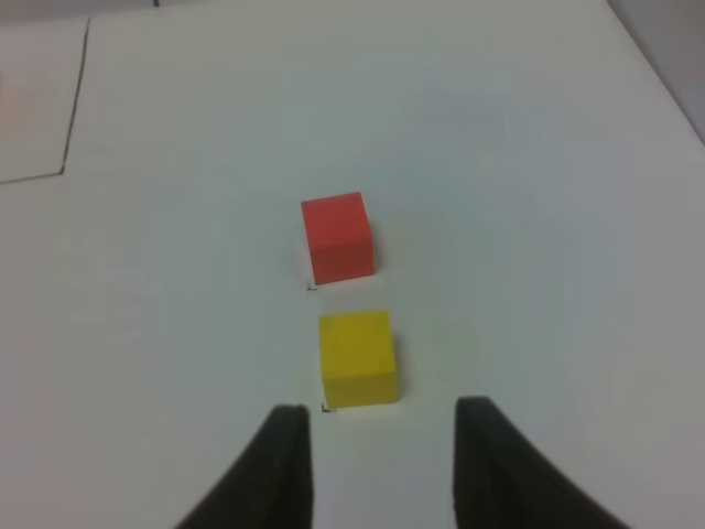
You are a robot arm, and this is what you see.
Input: what depth is the loose red block at (338, 236) at
Output: 41.3 cm.
Input: Give me the range from the camera to the loose yellow block at (358, 357).
Output: 35.9 cm.
Input: Who's farther from the camera here, the point at (611, 97) or the point at (142, 407)?
Output: The point at (611, 97).
Input: Could you estimate how far the point at (453, 27) is from the camera?
Output: 61.7 cm.
Input: Work out how far the point at (451, 381) is from the camera's viewpoint.
Output: 38.7 cm.
Input: So how far away from us is the point at (495, 123) in this picture?
Output: 52.7 cm.
